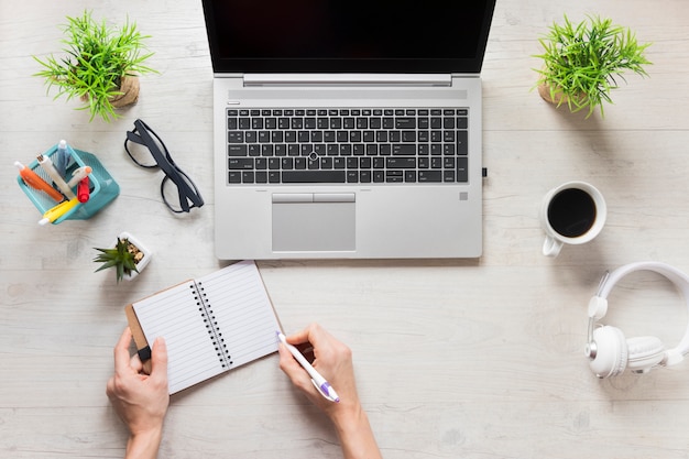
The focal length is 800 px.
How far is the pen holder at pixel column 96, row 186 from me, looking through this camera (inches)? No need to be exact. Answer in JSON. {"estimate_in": 40}
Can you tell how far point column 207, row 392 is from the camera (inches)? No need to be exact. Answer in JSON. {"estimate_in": 43}
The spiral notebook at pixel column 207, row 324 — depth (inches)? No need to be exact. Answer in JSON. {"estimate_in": 43}
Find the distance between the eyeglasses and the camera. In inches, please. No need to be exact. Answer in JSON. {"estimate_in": 42}
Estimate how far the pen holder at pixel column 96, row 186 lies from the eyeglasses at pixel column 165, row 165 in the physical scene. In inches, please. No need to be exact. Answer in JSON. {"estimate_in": 4}
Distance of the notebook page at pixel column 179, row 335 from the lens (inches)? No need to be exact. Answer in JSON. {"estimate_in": 43}
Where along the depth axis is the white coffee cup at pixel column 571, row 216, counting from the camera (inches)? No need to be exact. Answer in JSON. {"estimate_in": 41}
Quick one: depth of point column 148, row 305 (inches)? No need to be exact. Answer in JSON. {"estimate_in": 42}
